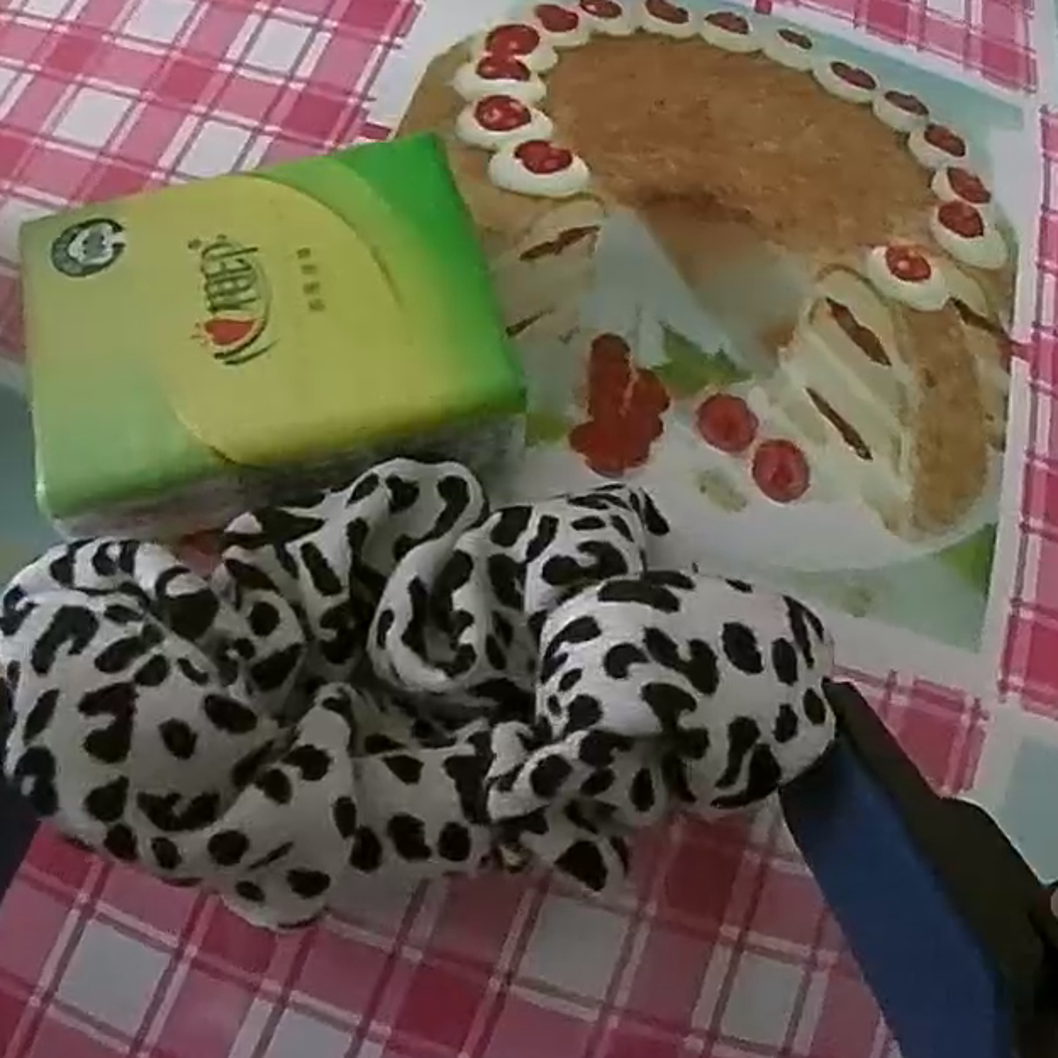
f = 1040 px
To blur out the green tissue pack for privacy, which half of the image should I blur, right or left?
left

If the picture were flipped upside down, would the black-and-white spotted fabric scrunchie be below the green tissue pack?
no

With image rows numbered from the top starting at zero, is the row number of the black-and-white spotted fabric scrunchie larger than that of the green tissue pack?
yes

